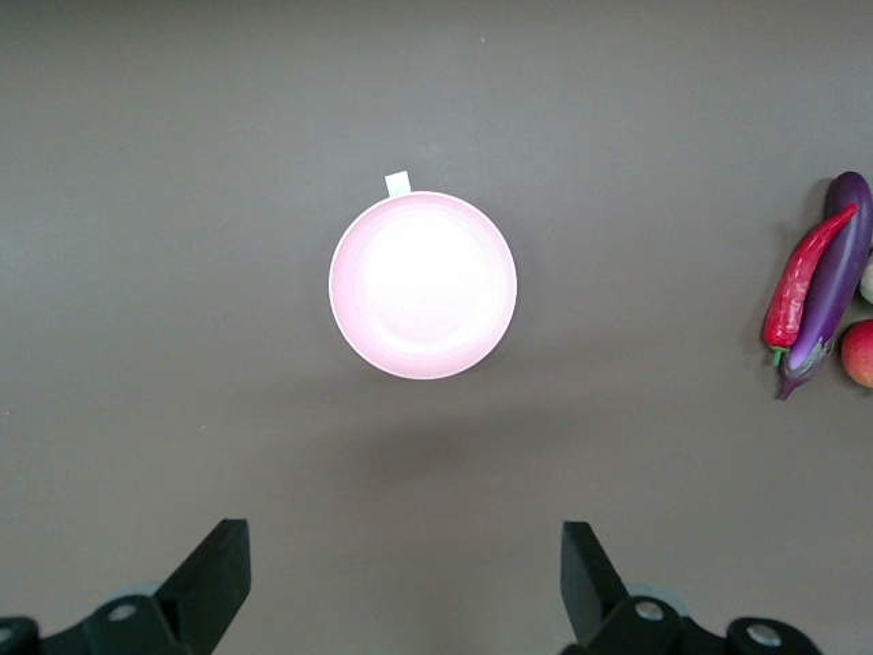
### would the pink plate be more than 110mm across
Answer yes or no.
Yes

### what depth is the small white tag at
566mm

